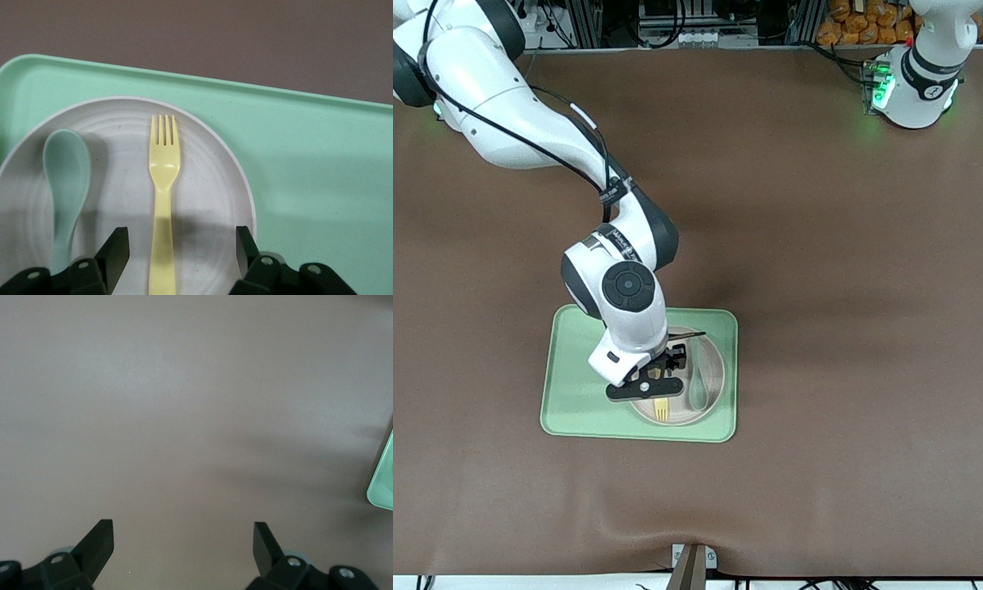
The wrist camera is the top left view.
Along the tool's pointing axis, how far past the tip is the fork seen at 163,202? Round it. Don't use digits.

One inch.

Which way is the spoon seen at 64,178 from the fingertips, left or right, and how far? Round it. Don't use digits.

Left: four inches.

Teleop check: in the wrist view, should I jog up or down to line up with the plate seen at 209,184, and how far? Round it. Don't use digits.

Up: one inch.

How far forward must the end effector still travel before its fingertips draw even with the spoon seen at 64,178? Round it. Don't use digits.

One inch.

The fork seen at 163,202 left of the gripper?

Yes.

